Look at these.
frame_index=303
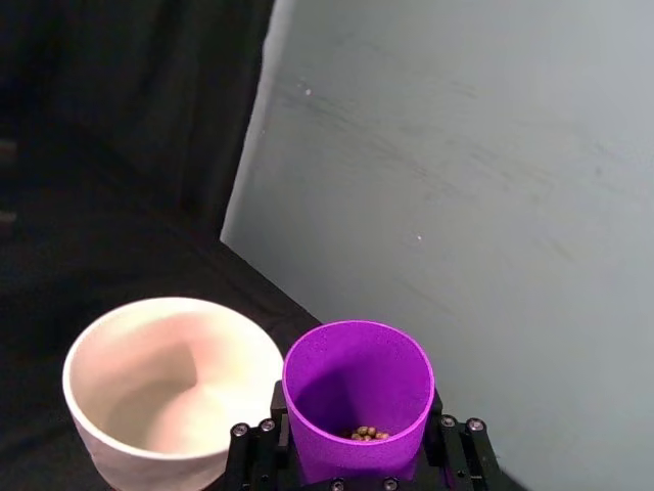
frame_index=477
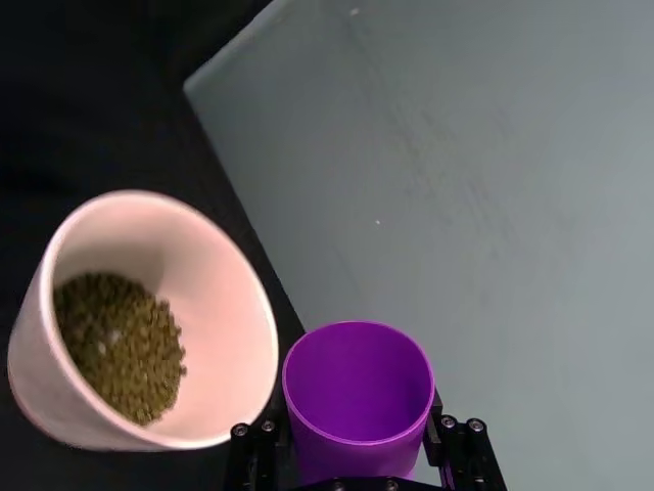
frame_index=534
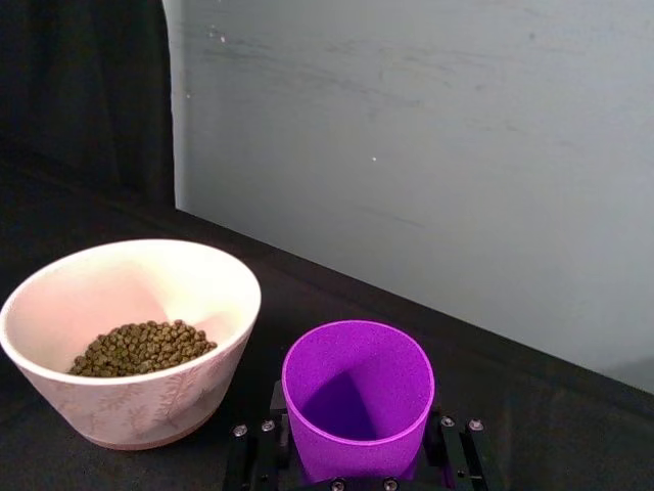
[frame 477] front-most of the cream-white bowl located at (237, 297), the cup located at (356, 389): the cup
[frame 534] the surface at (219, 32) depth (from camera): 722 millimetres
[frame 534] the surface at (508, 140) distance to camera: 577 millimetres
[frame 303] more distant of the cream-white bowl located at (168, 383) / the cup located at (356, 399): the cream-white bowl
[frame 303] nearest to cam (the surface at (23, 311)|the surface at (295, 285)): the surface at (23, 311)
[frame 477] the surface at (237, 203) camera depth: 430 millimetres
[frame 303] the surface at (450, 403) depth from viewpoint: 728 millimetres
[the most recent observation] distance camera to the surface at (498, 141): 583 millimetres
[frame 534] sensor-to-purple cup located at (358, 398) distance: 167 millimetres
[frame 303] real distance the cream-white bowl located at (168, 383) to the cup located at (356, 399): 203 millimetres
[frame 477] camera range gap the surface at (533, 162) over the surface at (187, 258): 333 millimetres
